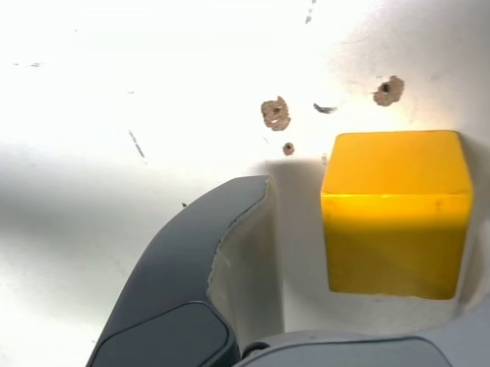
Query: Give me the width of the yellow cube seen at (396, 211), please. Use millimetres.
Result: 37 millimetres.
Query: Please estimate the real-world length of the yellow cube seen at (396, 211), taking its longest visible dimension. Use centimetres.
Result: 5.3 centimetres.
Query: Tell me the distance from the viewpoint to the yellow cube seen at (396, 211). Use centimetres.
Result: 9.9 centimetres.
